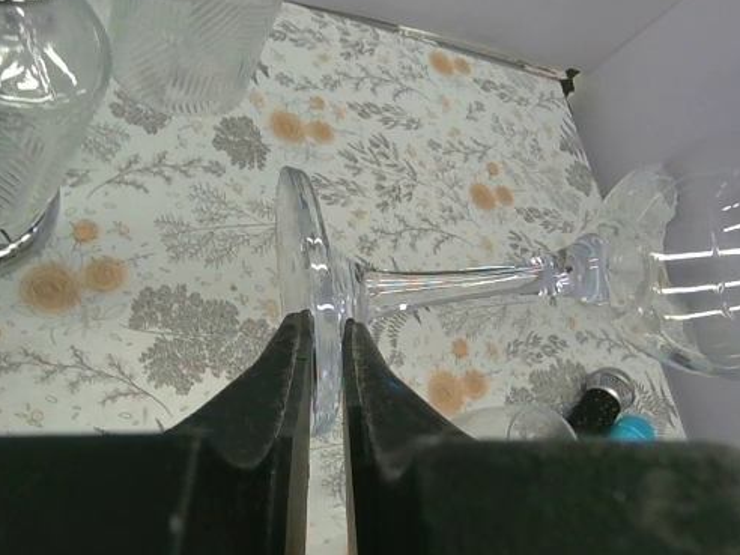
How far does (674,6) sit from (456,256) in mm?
540

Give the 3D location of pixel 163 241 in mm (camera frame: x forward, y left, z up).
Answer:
(486, 174, 30)

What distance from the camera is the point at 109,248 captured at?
0.46 meters

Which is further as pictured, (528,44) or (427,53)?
(528,44)

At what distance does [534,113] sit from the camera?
0.86 m

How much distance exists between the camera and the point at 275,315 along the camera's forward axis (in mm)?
517

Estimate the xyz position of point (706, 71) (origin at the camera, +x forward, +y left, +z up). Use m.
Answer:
(0.820, -0.458, 0.282)

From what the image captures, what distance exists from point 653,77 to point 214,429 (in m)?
0.97

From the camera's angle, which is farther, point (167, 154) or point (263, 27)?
point (167, 154)

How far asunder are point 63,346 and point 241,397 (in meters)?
0.38

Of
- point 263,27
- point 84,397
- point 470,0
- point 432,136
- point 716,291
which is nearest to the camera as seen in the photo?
point 716,291

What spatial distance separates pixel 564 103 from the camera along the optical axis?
928 millimetres

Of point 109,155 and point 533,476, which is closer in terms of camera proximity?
point 533,476

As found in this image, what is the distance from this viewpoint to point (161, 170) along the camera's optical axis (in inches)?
20.05

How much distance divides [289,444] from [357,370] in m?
0.03

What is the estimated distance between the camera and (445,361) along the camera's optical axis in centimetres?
60.2

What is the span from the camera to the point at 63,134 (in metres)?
0.19

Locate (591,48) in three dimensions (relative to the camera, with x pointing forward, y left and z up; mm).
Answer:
(928, -345, 357)

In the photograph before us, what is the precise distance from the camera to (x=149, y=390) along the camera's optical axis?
0.44 metres

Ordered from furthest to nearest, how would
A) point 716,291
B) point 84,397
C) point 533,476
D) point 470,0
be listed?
point 470,0 → point 84,397 → point 716,291 → point 533,476

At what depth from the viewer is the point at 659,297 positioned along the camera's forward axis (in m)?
0.16

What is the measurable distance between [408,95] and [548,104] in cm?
28.0

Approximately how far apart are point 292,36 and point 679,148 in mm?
558
